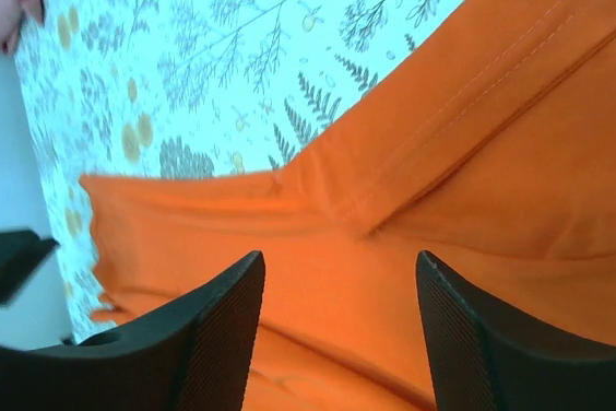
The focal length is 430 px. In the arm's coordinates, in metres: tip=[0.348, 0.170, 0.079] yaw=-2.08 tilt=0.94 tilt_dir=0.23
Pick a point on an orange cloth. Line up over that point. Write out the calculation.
Orange cloth: pixel (531, 162)
Spot straight below the gripper: (434, 225)
Gap right in the image: about 0.040 m
Gap up in the image: about 0.031 m
Image right, in the arm's axes = (cos(yaw), sin(yaw)) = (cos(-2.08), sin(-2.08)) = (-0.487, -0.873)
Image up, in the arm's axes = (-sin(yaw), cos(yaw)) = (0.873, -0.487)
Move = gap right * image right + gap up * image up = 0.040 * (-0.487, -0.873) + 0.031 * (0.873, -0.487) = (0.008, -0.050) m
Goal = tip + move = (0.348, 0.170) + (0.008, -0.050) = (0.356, 0.120) m
Distance to move = sqrt(0.008^2 + (-0.050)^2) = 0.051 m
Lined up to begin with (within 0.02 m)? 0.051 >= 0.02, so no
